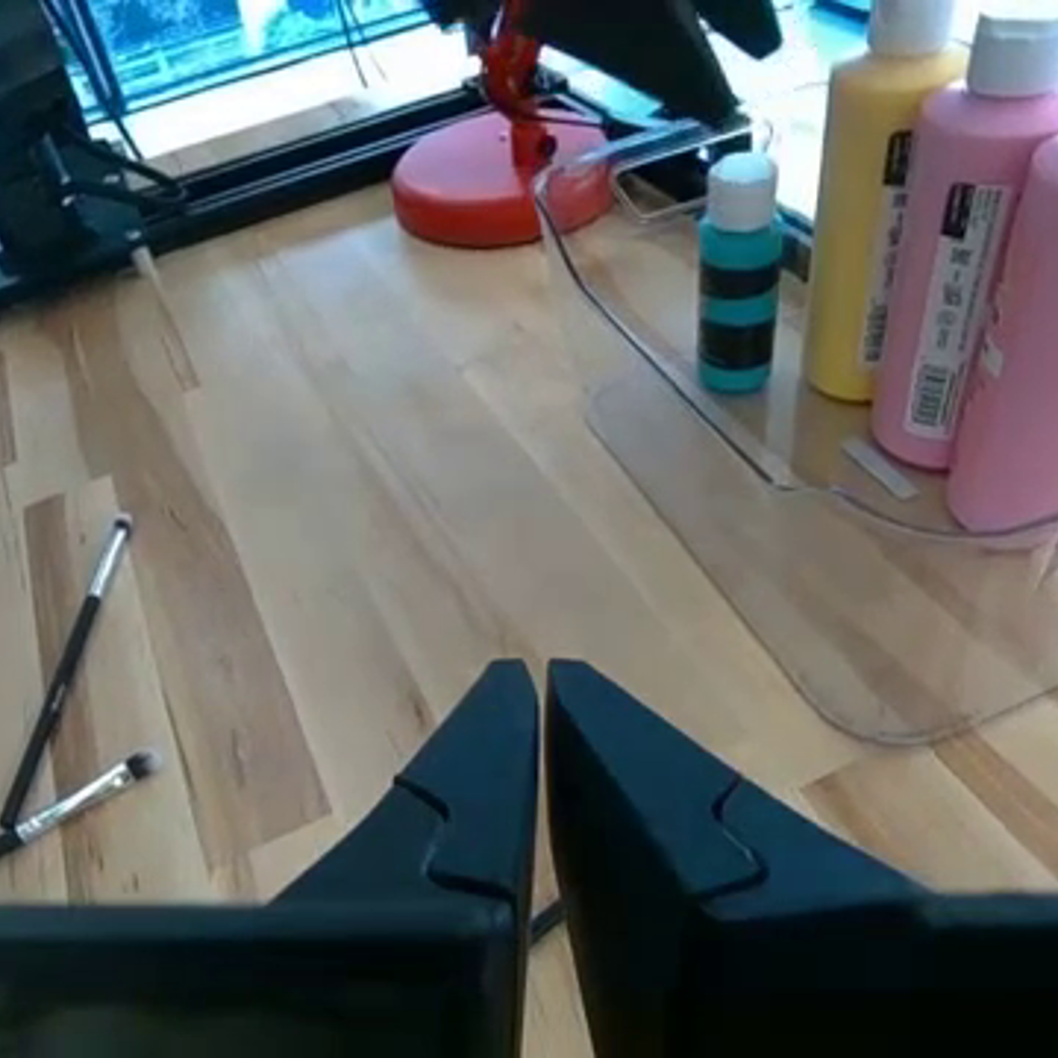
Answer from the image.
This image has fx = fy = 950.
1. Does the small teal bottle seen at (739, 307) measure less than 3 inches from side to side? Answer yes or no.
yes
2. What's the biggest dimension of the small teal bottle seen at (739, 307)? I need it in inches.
4.1 inches
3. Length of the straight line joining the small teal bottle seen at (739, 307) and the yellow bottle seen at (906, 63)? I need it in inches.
4.3 inches
